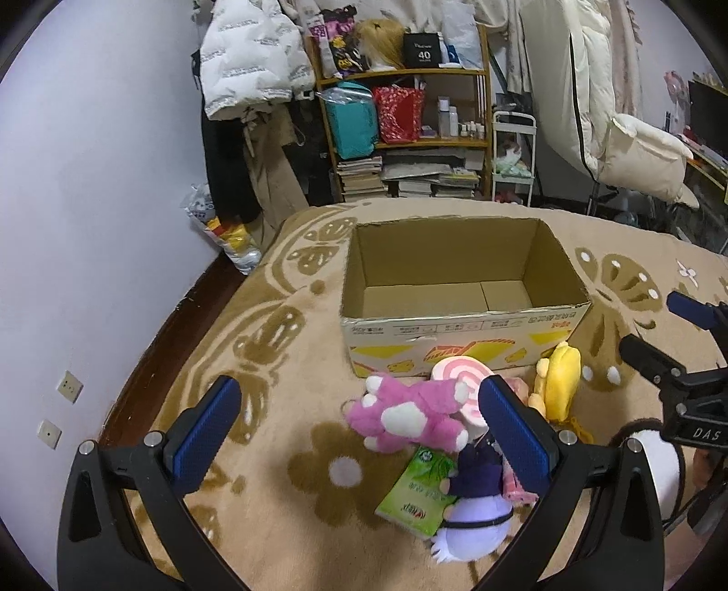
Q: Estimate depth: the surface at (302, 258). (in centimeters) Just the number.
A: 51.6
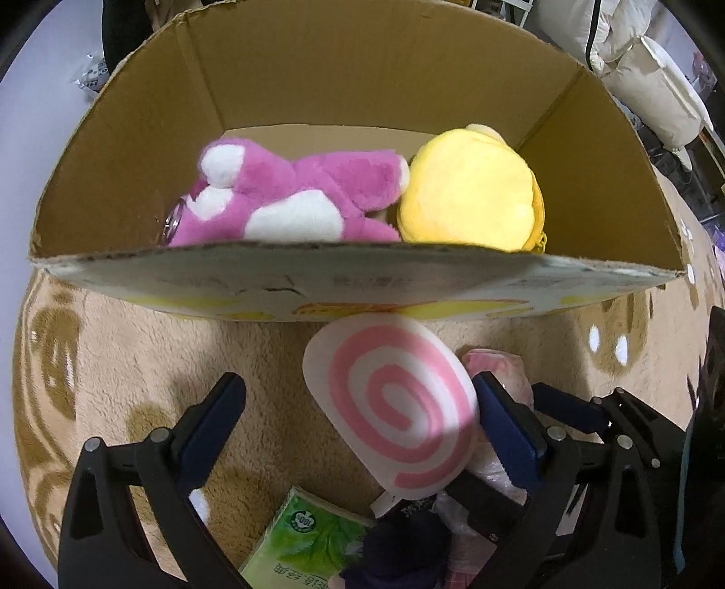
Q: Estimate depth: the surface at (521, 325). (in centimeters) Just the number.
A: 15.8
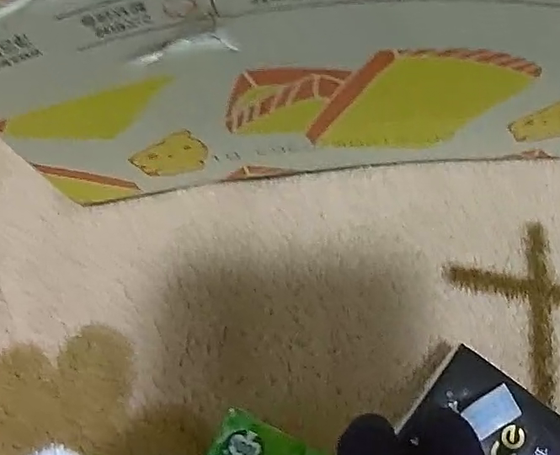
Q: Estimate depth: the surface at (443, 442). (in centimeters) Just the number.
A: 10.8
